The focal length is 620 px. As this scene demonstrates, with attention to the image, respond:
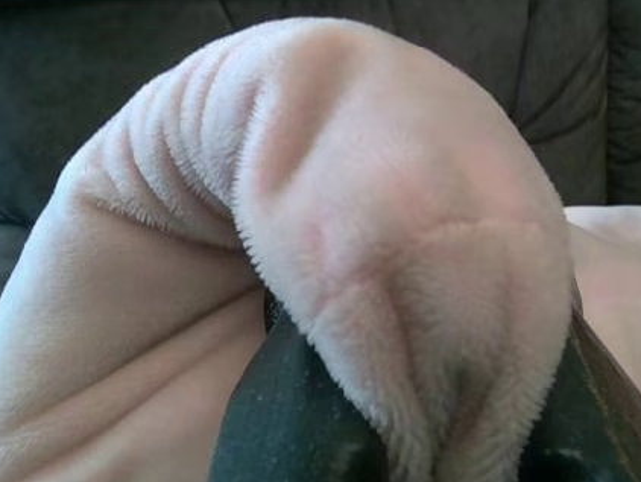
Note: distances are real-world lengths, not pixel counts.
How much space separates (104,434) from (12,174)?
535 millimetres

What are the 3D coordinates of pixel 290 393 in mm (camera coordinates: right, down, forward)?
(-3, 15, 60)

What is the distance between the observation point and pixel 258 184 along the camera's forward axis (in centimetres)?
7.0

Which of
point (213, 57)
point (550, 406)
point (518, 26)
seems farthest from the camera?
point (518, 26)

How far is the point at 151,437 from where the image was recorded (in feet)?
0.302

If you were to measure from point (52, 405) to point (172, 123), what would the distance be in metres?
0.043

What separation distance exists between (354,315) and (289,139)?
0.022 meters

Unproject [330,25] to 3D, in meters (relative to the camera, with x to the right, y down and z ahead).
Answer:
(0.001, -0.027, 0.077)

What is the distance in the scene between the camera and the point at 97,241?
9.4cm

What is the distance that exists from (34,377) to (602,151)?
72.3 cm

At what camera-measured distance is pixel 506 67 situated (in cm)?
62.2

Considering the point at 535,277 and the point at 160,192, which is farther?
the point at 160,192

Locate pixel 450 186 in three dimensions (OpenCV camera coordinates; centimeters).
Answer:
(1.3, -0.5, 5.9)

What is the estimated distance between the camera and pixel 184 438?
0.303 ft

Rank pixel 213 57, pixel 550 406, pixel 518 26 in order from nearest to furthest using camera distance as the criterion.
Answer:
pixel 550 406 < pixel 213 57 < pixel 518 26

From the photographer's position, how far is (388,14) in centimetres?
59.0

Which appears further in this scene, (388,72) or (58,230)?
(58,230)

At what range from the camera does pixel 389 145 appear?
0.204ft

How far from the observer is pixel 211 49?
8.7 cm

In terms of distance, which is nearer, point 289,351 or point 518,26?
point 289,351

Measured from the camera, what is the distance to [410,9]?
594 millimetres

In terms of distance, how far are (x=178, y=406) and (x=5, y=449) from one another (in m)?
0.023
